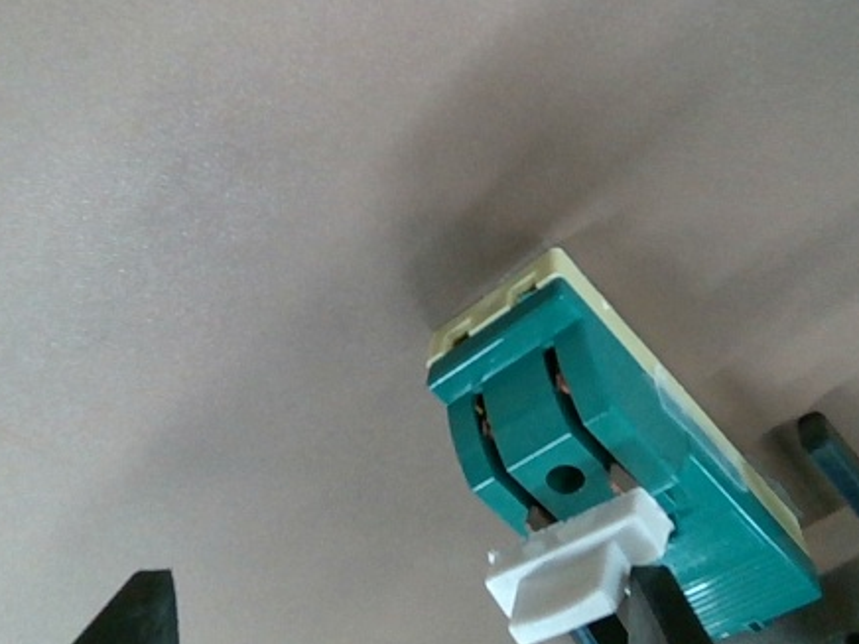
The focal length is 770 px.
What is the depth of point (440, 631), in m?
0.264
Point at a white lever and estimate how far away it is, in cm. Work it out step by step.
Pixel: (576, 566)
Endpoints: (563, 522), (610, 616)
Size in pixels = √((610 - 563)² + (616 - 522)²) = 105 px
Physical size ≈ 2.2 cm
Depth = focal length × physical size / size in pixels = 770 × 2.2 / 105 = 16.1 cm
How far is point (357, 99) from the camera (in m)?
0.180
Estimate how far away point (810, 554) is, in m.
0.232
